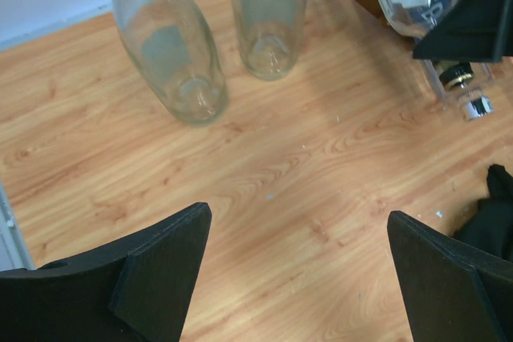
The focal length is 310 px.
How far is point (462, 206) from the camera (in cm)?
42.7
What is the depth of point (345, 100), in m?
0.445
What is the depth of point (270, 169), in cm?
41.4
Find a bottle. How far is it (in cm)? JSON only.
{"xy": [162, 25], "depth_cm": 25.0}
